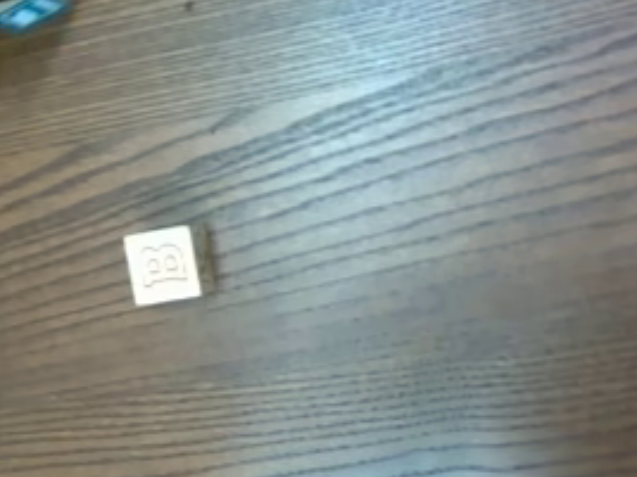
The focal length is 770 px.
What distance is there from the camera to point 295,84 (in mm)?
338

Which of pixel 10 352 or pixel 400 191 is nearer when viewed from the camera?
pixel 400 191

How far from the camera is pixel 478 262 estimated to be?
1.099ft

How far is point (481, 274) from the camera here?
0.34 m

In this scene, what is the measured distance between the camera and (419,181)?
0.34m

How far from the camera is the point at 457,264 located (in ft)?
1.10

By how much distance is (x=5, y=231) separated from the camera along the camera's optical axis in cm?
35.7

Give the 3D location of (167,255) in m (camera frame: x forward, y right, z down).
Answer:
(0.319, -0.063, 0.007)

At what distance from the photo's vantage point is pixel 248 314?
347 millimetres

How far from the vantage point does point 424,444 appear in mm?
342

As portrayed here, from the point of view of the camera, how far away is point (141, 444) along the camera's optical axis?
1.171ft

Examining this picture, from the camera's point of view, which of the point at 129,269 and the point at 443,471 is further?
the point at 443,471

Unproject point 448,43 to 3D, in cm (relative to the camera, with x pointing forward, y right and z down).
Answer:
(33.0, 5.0, -7.9)

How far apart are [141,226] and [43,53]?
0.313 feet

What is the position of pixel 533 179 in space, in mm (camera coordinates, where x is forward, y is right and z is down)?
(331, 83, -24)

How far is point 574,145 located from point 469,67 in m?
0.05

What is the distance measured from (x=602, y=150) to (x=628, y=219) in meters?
0.03

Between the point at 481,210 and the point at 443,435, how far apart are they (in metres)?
0.10

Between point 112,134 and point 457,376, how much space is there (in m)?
0.18

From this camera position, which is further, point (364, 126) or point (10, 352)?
point (10, 352)

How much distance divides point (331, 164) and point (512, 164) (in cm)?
7.1
